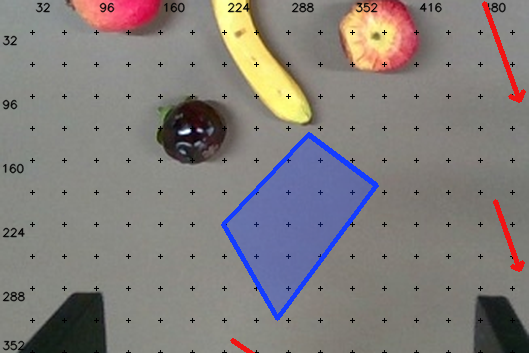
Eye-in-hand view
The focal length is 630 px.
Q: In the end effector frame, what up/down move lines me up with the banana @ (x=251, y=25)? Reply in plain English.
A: It's 8.6 cm up.
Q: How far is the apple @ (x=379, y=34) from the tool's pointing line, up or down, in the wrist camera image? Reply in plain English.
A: I'd say 7.7 cm up.
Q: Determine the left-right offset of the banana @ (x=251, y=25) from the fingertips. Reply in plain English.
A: Roughly 6.2 cm to the left for the banana @ (x=251, y=25).
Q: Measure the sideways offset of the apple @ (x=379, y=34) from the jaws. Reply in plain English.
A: Roughly 5.3 cm to the right.
